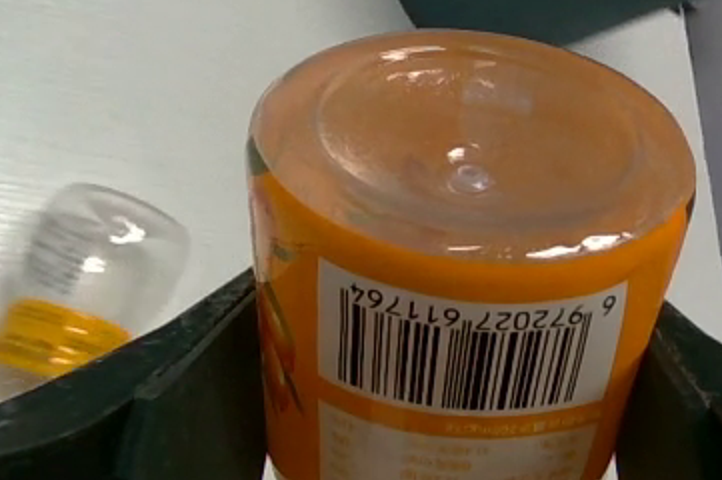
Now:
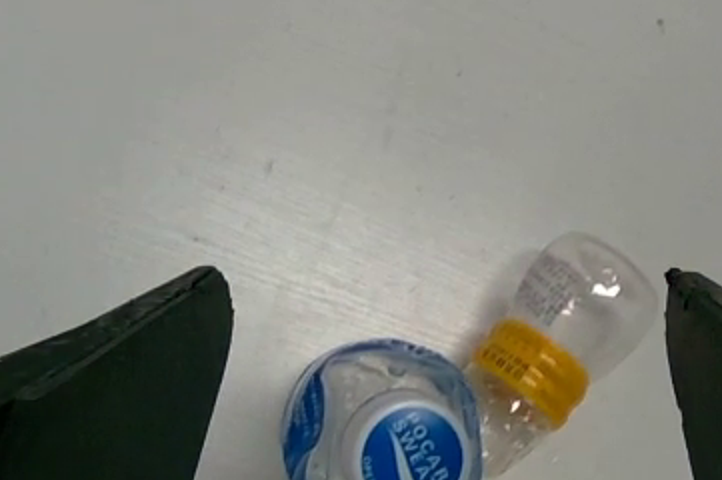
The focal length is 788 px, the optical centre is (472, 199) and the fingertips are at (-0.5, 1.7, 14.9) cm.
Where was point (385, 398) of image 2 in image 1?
out of view
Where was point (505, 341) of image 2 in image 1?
[20, 325]
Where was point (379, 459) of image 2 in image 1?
out of view
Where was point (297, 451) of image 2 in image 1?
out of view
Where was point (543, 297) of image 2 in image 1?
[52, 265]
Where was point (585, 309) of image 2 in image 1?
[111, 259]
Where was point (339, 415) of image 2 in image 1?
out of view
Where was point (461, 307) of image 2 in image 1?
out of view
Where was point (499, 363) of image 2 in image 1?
[17, 352]
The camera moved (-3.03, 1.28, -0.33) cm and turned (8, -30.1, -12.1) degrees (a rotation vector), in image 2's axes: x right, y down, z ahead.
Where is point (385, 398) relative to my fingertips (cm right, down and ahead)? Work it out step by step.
In image 1: out of view, so can't triangulate
Depth ~ 19.2 cm
Right of the camera = (x - centre x) * depth / focal length = (385 - 472) * 19.2 / 788 = -2.1 cm
Down from the camera = (y - centre y) * depth / focal length = (398 - 199) * 19.2 / 788 = 4.8 cm
Offset = (right, down, depth) - fingertips = (-2.1, 4.8, 19.2) - (-0.5, 1.7, 14.9) = (-1.6, 3.1, 4.3) cm
Between the fingers? no
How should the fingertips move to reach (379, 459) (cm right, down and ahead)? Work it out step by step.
In image 1: out of view, so can't triangulate
Depth ~ 18.5 cm
Right of the camera = (x - centre x) * depth / focal length = (379 - 472) * 18.5 / 788 = -2.2 cm
Down from the camera = (y - centre y) * depth / focal length = (459 - 199) * 18.5 / 788 = 6.1 cm
Offset = (right, down, depth) - fingertips = (-2.2, 6.1, 18.5) - (-0.5, 1.7, 14.9) = (-1.7, 4.4, 3.6) cm
Between the fingers? no
